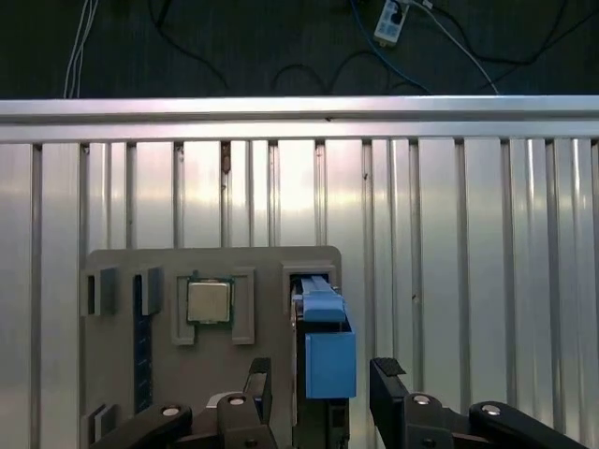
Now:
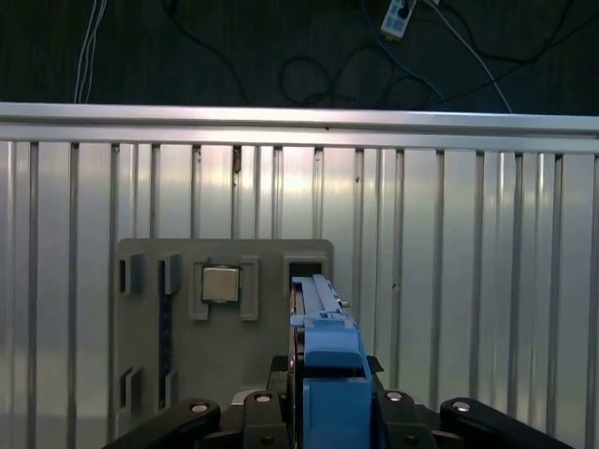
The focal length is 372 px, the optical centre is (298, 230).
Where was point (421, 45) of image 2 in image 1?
[416, 49]
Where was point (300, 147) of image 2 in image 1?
[298, 140]
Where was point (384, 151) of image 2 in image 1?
[395, 142]
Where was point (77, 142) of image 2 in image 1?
[40, 143]
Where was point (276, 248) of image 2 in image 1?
[274, 257]
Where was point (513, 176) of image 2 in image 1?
[544, 166]
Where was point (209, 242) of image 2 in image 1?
[194, 252]
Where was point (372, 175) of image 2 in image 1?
[382, 171]
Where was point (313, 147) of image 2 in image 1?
[312, 140]
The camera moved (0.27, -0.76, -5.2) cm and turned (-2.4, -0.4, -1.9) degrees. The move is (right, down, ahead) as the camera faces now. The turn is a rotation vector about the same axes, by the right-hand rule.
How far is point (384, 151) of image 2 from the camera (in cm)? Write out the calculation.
Match in image 1: (395, 142)
Lens distortion: small
Corrected for the turn = (395, 142) rotated by (2.4, 0.4, 1.9) degrees = (402, 129)
Parallax in y = 129 − 151 = -22 px
Pixels from centre = 129 − 230 = -101 px
Depth = (focal length × move down − pixels from centre × move ahead) / parallax = (372 × (-0.76) − (-101) × (-5.2)) / (-22) = (-282.72 − 525.2) / (-22) = -807.92 / (-22) = 36.7 cm
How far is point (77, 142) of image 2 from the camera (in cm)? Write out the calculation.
Match in image 1: (40, 143)
Lens distortion: small
Corrected for the turn = (40, 143) rotated by (2.4, 0.4, 1.9) degrees = (44, 118)
Parallax in x = 44 − 77 = -33 px
Pixels from centre = 44 − 298 = -254 px
Depth = (focal length × move right − pixels from centre × move ahead) / parallax = (372 × 0.27 − (-254) × (-5.2)) / (-33) = (100.44 − 1320.8) / (-33) = -1220.36 / (-33) = 37.0 cm
